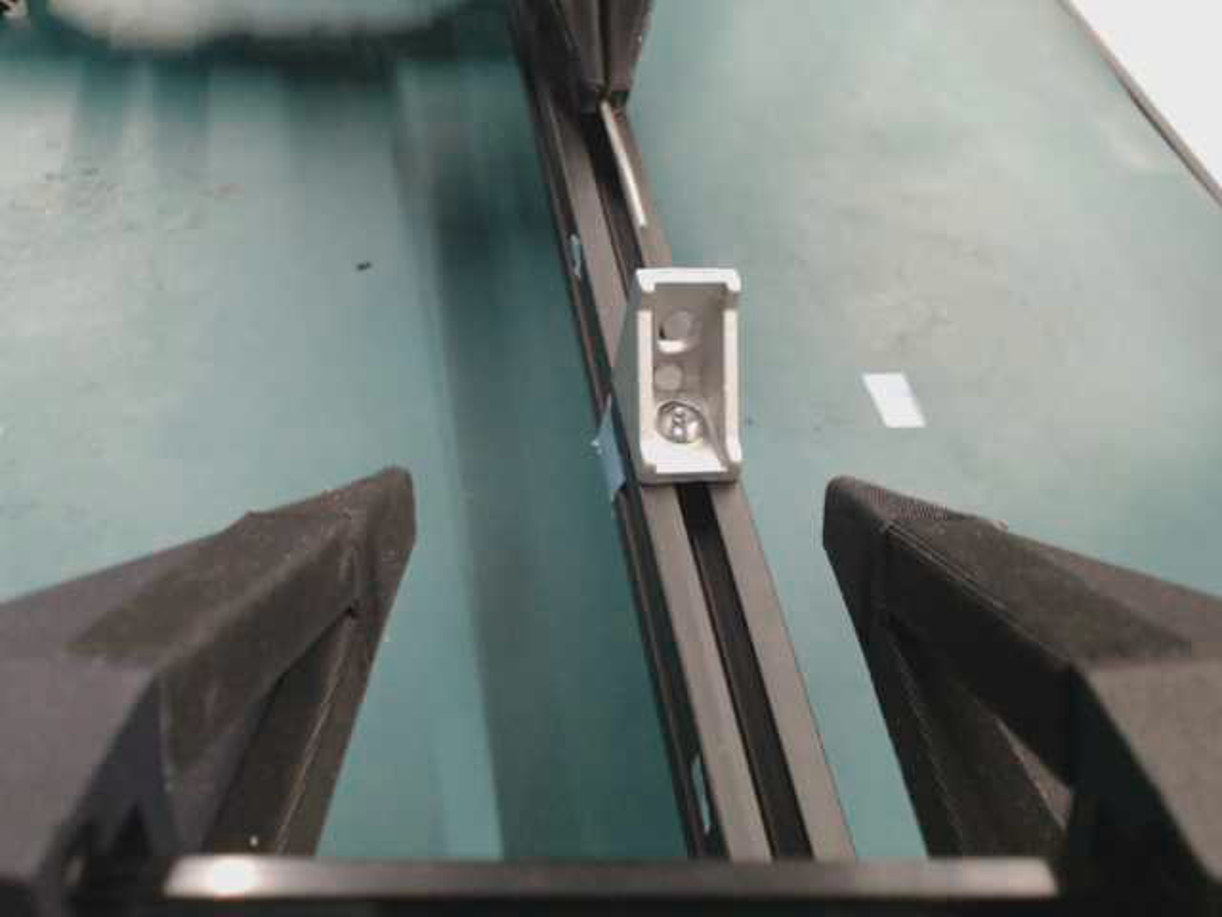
Tell me the width of the small white-silver bracket in the real world. Give it in centimeters. 2.3 cm
What's the physical length of the small white-silver bracket? Give it in centimeters. 3.7 cm
